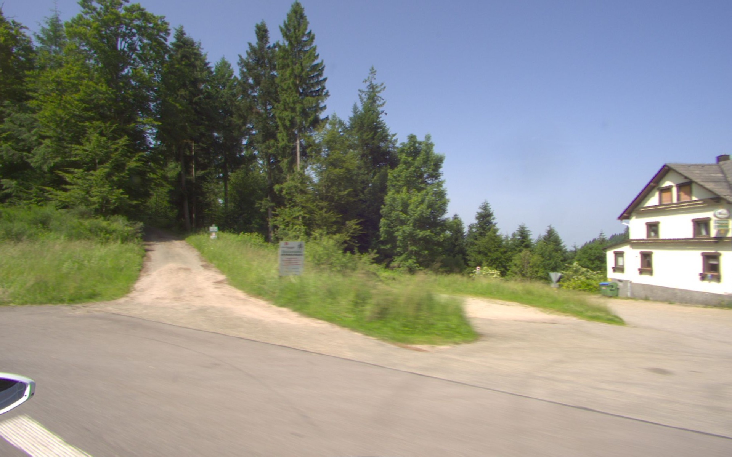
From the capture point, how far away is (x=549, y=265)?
57.1 meters

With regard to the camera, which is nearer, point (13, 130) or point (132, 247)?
point (132, 247)

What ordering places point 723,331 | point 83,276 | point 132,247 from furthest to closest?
point 132,247, point 723,331, point 83,276

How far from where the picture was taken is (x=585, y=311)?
2013 cm

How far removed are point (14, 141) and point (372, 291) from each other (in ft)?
125

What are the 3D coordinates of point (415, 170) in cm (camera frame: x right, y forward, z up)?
(465, 3549, 596)

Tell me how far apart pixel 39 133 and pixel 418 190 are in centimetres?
3349

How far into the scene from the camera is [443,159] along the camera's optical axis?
3509 cm

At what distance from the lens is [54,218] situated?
74.5 ft

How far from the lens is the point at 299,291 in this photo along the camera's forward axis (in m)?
10.1

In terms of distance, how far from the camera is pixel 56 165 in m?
33.9

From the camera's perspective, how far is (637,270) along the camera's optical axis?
33.1 meters

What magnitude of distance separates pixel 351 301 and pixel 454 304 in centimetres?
234

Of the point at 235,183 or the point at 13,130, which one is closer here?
the point at 13,130

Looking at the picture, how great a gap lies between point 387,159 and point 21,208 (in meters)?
41.7

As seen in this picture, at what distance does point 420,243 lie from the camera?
3747cm

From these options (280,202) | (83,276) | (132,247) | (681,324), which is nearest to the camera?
(83,276)

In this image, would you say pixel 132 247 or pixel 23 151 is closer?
pixel 132 247

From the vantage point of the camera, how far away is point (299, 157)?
36.5 metres

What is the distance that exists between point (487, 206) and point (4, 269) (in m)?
63.7

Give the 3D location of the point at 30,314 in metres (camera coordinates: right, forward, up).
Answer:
(-6.97, 7.76, -1.59)

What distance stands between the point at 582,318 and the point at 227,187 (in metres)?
56.0

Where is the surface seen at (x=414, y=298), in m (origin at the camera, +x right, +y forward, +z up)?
(1.04, 8.18, -1.32)
